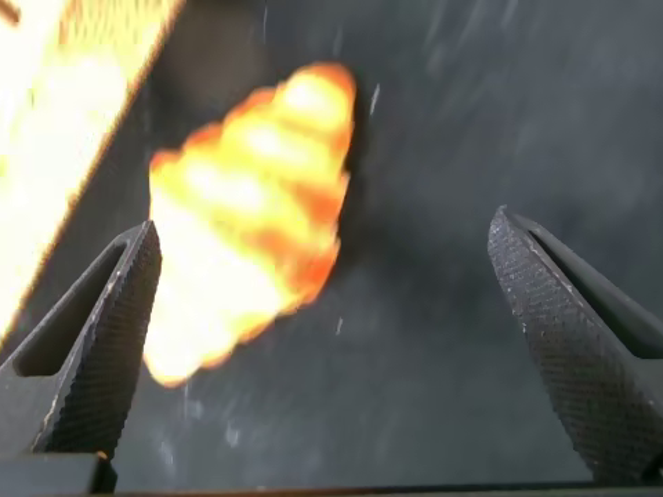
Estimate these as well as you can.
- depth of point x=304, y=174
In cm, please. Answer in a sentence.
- Point x=304, y=174 lies at roughly 17.0 cm from the camera.
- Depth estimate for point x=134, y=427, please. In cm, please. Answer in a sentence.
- Along the camera's viewing axis, point x=134, y=427 is 23.9 cm out.
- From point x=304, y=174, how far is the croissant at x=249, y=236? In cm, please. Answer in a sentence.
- The actual distance between point x=304, y=174 and the croissant at x=249, y=236 is close to 3.2 cm.
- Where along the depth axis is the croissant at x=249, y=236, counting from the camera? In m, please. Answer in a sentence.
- The distance from the camera to the croissant at x=249, y=236 is 0.162 m.
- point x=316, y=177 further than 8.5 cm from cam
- Yes
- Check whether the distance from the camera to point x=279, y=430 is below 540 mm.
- Yes
